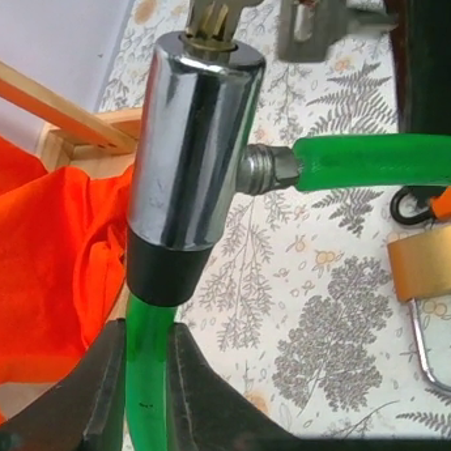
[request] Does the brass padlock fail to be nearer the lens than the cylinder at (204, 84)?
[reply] yes
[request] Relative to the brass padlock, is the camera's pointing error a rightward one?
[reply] no
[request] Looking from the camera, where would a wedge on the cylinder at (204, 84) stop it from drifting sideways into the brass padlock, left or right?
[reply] right
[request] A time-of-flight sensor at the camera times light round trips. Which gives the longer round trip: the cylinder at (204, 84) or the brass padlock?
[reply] the brass padlock
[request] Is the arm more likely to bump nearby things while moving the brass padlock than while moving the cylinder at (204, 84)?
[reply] yes
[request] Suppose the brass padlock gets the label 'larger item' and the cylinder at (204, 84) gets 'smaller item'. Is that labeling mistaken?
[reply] no
